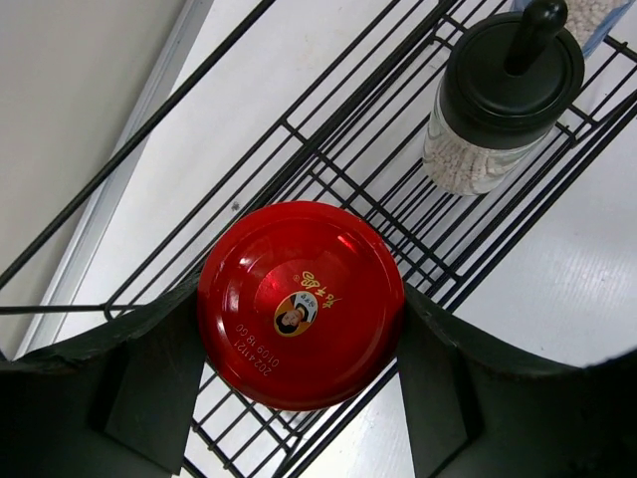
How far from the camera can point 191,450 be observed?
42.7cm

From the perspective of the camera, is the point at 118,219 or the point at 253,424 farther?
the point at 118,219

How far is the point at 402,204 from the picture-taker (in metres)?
0.431

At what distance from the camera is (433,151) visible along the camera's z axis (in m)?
0.257

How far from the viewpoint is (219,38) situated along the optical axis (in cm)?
49.6

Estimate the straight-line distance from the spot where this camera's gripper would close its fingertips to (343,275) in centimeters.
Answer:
3.1

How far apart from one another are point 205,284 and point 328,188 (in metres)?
0.331

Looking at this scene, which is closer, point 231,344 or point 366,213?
point 231,344

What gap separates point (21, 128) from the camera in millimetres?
384

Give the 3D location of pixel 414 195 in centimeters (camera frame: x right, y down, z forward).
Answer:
(10.6, -5.2, 43.1)

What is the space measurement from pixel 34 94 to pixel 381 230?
37.8cm

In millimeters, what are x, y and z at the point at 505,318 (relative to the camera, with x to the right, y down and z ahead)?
(192, 78, 401)

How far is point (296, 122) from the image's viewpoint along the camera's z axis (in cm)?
46.3

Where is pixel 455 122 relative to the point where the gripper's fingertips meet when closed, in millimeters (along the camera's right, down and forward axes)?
(77, -79, 53)

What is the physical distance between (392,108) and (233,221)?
0.224 meters

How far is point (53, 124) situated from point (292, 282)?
42.5cm

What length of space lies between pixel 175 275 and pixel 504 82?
39.4 centimetres

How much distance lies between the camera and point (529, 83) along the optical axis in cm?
17.9

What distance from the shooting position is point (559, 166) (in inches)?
16.25

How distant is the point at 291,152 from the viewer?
45.8 cm

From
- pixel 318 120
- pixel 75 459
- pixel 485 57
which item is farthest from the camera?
pixel 318 120

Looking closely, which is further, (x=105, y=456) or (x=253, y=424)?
(x=253, y=424)

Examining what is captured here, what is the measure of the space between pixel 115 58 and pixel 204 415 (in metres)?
0.424

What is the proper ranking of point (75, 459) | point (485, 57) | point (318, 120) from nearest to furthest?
point (75, 459) < point (485, 57) < point (318, 120)

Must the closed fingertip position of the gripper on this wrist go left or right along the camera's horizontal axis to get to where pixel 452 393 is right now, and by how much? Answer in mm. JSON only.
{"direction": "right", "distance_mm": 32}

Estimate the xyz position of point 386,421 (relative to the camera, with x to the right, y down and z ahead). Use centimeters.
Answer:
(7.1, 18.5, 40.3)

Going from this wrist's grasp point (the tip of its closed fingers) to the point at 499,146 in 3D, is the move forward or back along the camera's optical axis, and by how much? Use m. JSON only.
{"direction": "forward", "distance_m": 0.049}
